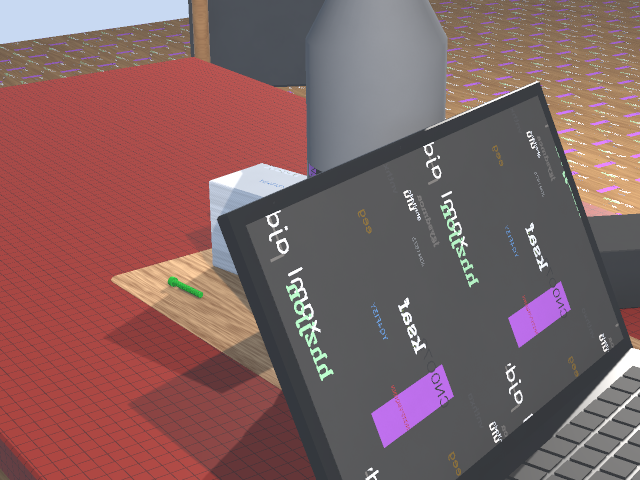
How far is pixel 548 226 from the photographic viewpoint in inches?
31.71

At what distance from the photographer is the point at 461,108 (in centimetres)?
429.1

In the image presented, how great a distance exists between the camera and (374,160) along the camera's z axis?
2.265ft

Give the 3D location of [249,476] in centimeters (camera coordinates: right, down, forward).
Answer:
(-4.2, 14.0, 72.8)

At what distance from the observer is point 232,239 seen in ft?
1.979

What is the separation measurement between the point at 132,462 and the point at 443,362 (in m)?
0.200

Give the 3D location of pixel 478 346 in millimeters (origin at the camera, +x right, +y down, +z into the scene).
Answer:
(93, 63, 724)

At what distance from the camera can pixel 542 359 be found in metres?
0.769

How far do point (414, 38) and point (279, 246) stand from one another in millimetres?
179

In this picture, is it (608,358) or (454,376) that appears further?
(608,358)

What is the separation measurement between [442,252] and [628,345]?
20.4 centimetres

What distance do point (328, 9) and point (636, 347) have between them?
0.338m

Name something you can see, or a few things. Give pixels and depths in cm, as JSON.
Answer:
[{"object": "bolt", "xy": [184, 287], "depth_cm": 97.2}]

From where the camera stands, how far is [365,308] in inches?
25.93

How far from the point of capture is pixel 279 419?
2.590 feet

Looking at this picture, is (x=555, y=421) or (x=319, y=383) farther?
(x=555, y=421)

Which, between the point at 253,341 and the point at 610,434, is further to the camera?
the point at 253,341

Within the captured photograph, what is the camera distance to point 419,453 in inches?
26.24
